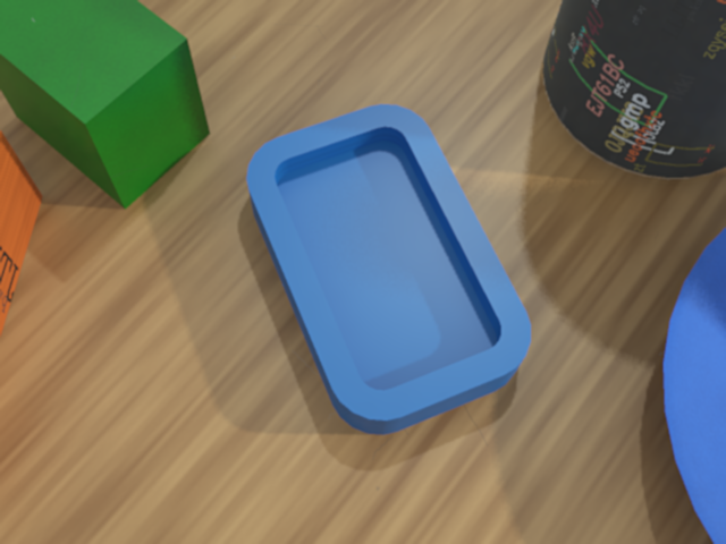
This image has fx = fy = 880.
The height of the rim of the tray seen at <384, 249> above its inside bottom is 8 mm.
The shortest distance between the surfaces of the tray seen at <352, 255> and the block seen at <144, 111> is 23 mm.
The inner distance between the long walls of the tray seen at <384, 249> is 41 mm.
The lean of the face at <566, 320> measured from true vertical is 90°.
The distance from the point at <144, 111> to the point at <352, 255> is 70 mm.
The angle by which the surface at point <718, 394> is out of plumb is 58°.
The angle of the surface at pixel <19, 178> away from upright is 0°.
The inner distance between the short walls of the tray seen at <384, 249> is 75 mm.
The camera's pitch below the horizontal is 66°.
